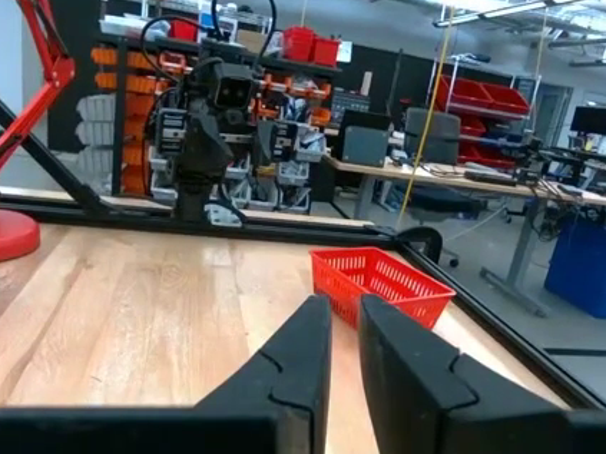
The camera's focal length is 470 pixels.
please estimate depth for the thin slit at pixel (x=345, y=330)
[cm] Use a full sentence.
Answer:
The distance from the camera to the thin slit at pixel (x=345, y=330) is 52.4 cm.
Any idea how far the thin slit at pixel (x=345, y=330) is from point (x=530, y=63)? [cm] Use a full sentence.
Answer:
The 3D distance between the thin slit at pixel (x=345, y=330) and point (x=530, y=63) comes to 547.6 cm.
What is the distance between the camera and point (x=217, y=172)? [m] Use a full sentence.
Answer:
Point (x=217, y=172) is at a depth of 0.726 m.
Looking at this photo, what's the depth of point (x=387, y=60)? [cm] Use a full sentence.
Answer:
The depth of point (x=387, y=60) is 463.7 cm.
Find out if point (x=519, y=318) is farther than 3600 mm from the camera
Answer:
nope
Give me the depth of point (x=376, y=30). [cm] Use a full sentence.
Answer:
The depth of point (x=376, y=30) is 471.2 cm.
